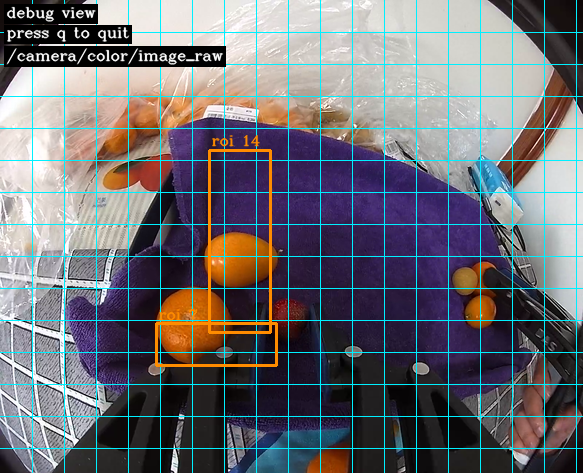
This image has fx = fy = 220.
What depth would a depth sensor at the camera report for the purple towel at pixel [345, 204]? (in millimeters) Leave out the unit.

185

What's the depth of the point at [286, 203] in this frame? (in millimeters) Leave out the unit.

172

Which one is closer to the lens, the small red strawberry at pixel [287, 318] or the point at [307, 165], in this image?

small red strawberry at pixel [287, 318]

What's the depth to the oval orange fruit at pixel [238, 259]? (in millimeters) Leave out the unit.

115

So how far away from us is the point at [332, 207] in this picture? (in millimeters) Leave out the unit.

180

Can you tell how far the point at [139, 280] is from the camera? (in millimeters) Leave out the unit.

95

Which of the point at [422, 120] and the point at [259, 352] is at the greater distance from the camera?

point at [422, 120]

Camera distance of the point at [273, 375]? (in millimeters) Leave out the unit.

110

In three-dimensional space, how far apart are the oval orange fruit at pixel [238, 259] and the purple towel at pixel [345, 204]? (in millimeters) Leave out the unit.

113

